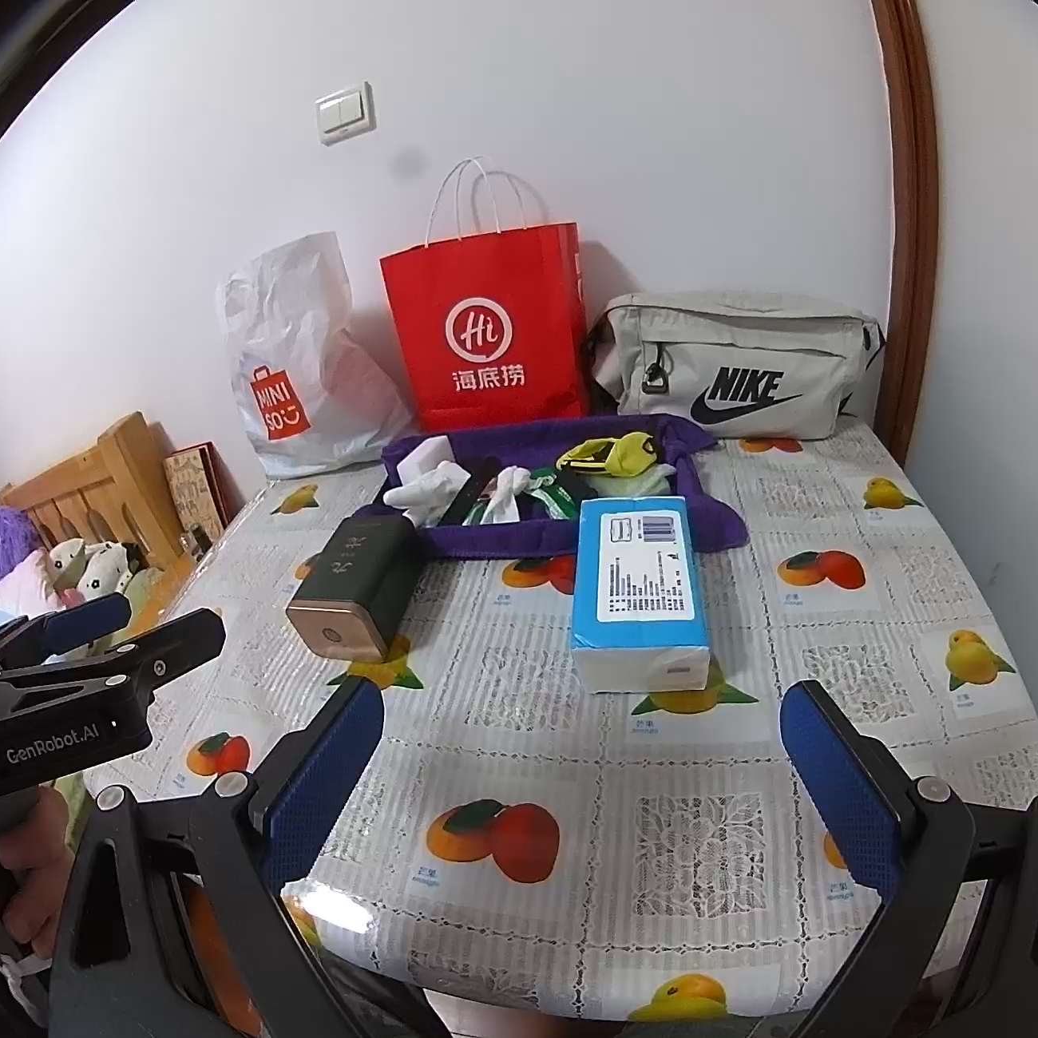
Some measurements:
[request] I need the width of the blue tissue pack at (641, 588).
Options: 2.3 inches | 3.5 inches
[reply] 3.5 inches
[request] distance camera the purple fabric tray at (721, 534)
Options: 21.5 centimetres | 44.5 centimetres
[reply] 44.5 centimetres
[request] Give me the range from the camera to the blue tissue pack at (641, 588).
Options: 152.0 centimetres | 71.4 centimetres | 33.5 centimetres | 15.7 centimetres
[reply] 33.5 centimetres
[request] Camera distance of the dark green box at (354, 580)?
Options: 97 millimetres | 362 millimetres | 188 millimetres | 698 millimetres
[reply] 362 millimetres
